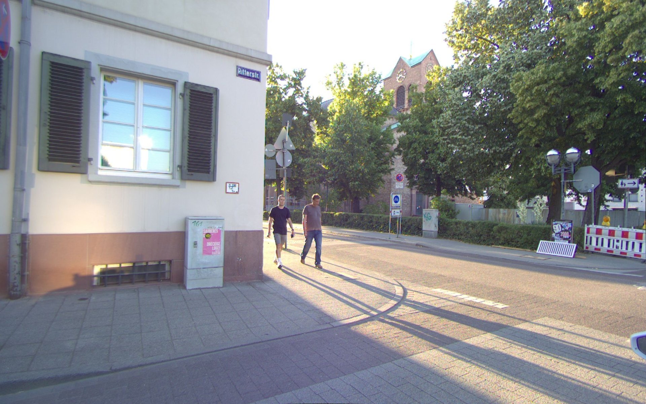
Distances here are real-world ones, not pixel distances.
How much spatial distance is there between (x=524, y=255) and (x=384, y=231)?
8087 millimetres

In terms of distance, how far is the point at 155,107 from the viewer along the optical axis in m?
6.14

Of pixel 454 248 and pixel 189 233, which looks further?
pixel 454 248

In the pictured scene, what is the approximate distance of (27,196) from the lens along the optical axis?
468 centimetres

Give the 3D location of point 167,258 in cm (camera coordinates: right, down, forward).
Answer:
(-276, 91, 577)

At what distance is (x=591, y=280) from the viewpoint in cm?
697

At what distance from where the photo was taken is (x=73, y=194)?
195 inches

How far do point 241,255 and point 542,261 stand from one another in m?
9.49

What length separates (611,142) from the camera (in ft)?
45.6

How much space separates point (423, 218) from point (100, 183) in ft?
49.3

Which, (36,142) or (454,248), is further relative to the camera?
(454,248)

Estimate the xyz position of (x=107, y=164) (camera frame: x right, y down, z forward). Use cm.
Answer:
(-371, -65, 565)

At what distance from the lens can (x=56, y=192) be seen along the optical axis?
15.9ft

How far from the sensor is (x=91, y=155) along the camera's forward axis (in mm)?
5040

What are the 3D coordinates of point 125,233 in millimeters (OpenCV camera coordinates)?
(-3190, 452, 5278)

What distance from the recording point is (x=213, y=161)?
5.96 m

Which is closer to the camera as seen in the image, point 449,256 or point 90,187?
point 90,187

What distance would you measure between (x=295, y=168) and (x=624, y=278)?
93.0ft

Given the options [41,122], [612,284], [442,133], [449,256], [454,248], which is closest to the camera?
[41,122]

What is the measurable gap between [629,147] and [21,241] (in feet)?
64.3

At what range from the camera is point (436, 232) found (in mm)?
17006

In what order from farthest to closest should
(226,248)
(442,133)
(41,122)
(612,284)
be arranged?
(442,133) > (612,284) > (226,248) > (41,122)

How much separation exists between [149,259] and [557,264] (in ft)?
34.5
